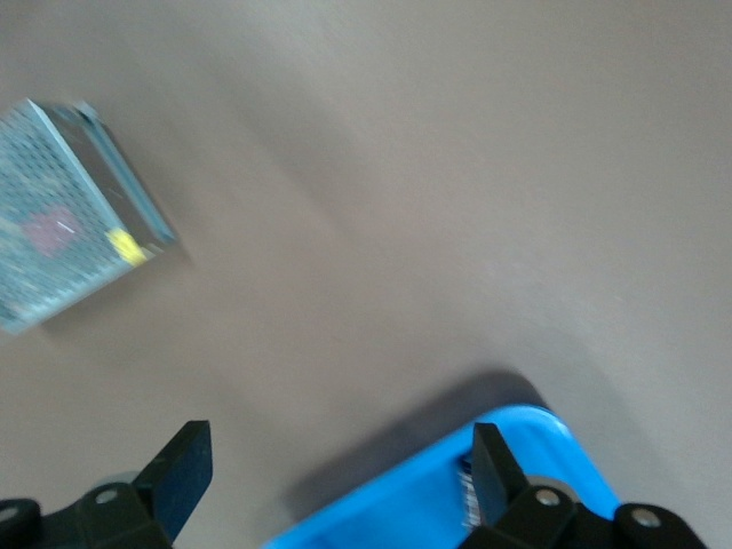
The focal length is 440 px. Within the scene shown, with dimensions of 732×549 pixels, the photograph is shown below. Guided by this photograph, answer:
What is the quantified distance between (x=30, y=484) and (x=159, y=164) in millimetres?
292

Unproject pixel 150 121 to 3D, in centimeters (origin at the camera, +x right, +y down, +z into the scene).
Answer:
(-13.8, -9.9, 27.6)

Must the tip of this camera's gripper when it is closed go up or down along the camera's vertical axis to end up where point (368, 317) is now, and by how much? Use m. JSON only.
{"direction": "up", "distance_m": 0.036}

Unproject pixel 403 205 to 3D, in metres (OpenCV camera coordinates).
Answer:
(0.022, -0.048, 0.287)

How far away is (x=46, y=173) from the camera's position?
24.9 centimetres

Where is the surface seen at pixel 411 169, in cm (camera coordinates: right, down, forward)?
(2.6, -6.9, 28.0)

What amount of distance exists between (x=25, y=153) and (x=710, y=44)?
39.6 cm

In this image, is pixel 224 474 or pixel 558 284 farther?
pixel 224 474

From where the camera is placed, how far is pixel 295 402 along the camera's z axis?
33.2cm

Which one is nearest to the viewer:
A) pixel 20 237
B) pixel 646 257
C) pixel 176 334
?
pixel 20 237

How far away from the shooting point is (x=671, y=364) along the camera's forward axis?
314 mm

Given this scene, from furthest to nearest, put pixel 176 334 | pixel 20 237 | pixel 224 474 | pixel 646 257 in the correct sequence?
pixel 224 474 > pixel 176 334 > pixel 646 257 > pixel 20 237

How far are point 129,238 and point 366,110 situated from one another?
160 millimetres

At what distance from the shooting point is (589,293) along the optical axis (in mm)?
300

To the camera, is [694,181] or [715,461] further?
[715,461]

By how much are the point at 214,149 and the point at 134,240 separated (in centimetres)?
7.5

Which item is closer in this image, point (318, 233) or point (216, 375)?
point (318, 233)

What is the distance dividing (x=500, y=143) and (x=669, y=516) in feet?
0.738

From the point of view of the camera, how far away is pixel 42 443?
1.146ft

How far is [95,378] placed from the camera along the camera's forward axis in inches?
13.01

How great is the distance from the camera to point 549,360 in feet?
1.035

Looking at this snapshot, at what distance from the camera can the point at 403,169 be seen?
0.281 metres

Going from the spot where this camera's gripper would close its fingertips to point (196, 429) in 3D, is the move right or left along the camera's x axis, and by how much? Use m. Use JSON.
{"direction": "left", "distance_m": 0.045}

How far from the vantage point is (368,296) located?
12.05 inches

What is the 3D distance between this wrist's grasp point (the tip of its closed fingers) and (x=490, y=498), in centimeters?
5.9

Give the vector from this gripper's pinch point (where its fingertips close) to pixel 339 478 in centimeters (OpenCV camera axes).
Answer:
(-1.4, 9.6, 18.6)

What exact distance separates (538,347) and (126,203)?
28.7cm
